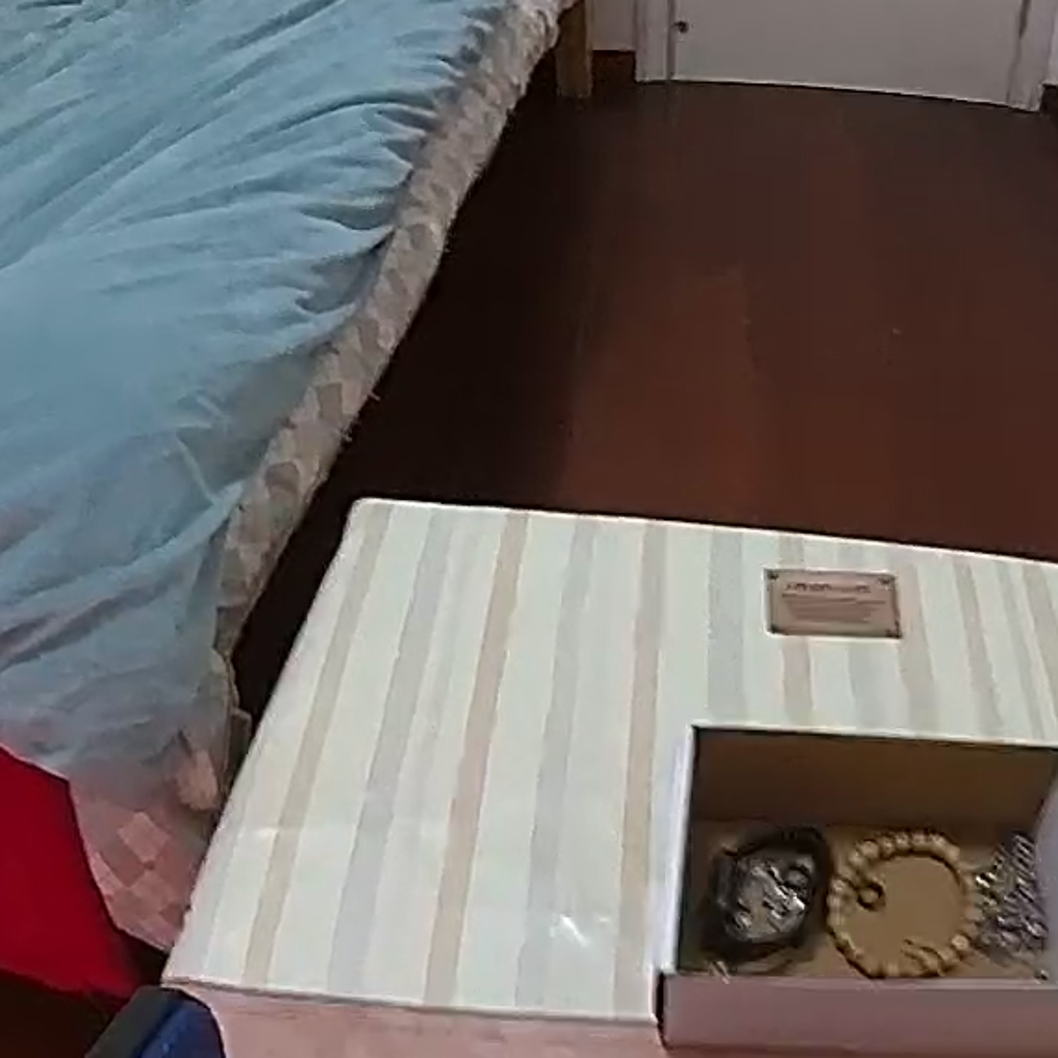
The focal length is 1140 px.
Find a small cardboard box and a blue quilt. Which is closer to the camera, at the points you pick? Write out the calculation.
Small cardboard box: pixel (745, 780), depth ≈ 51.1 cm
Blue quilt: pixel (97, 128), depth ≈ 79.3 cm
Depths: 51.1 < 79.3
Closer to the camera: small cardboard box
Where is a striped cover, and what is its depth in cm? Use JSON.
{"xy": [456, 797], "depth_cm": 54.1}
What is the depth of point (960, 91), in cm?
233.5
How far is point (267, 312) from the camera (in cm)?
65.2
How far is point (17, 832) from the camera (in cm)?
59.8
